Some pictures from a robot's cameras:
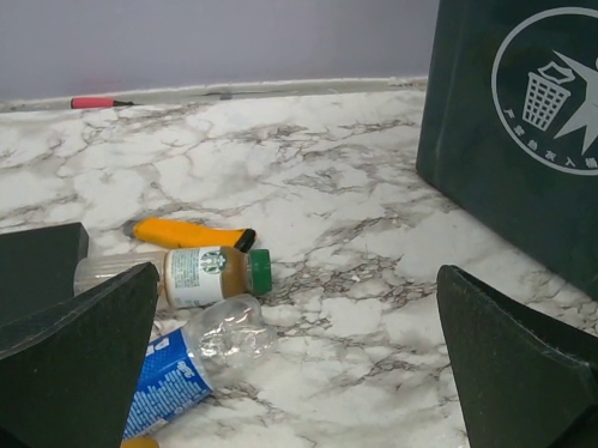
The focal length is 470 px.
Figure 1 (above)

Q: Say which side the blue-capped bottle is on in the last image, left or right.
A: left
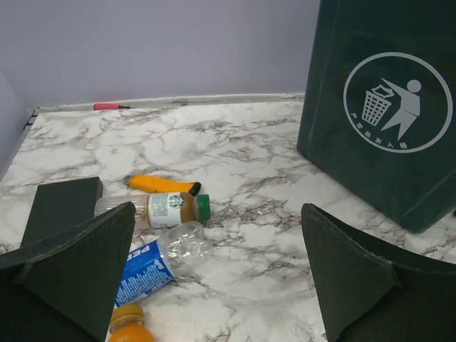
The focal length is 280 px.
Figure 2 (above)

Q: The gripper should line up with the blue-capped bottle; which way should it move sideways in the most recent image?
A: left
